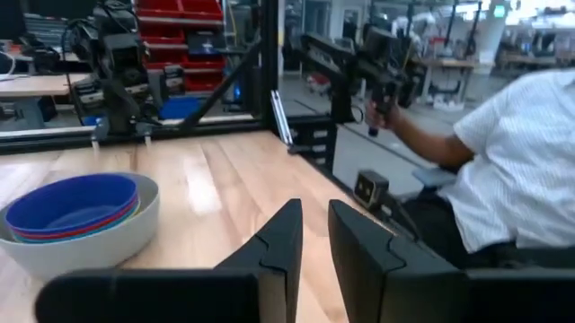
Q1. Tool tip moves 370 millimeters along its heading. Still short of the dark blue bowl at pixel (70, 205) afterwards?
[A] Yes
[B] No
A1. B

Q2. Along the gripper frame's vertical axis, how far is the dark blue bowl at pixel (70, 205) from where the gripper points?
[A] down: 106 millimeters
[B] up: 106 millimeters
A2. A

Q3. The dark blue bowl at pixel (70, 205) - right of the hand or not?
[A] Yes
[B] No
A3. B

